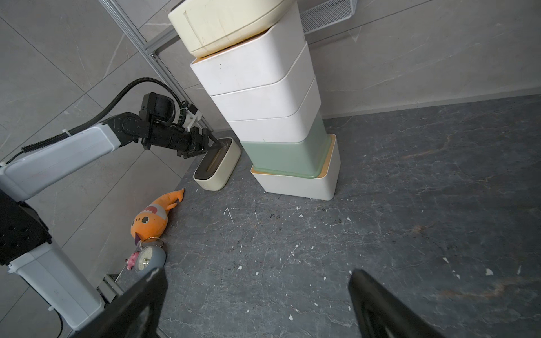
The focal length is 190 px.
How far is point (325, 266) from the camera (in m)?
0.395
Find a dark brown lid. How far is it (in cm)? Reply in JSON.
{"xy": [214, 165], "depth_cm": 66.8}
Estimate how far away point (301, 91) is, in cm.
31.4
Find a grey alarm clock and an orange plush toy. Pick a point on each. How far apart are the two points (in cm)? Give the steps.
Grey alarm clock: at (149, 258), depth ≈ 57.2 cm
Orange plush toy: at (154, 216), depth ≈ 65.0 cm
Gap across the image ≈ 10.4 cm
Depth gap = 65.0 − 57.2 = 7.8 cm
Straight-line distance = √(gap across the image² + depth gap²) = √(10.4² + 7.8²) = 13.0 cm
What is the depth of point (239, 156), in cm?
73.5
